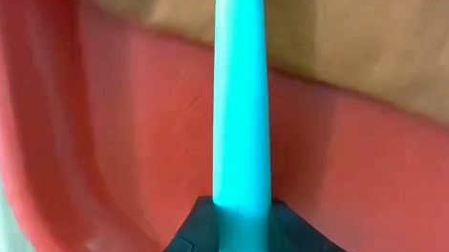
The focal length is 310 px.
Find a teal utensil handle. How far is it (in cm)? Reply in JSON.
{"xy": [242, 149], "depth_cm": 9.2}
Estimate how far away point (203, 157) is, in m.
0.106
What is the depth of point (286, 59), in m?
0.092
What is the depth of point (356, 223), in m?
0.112
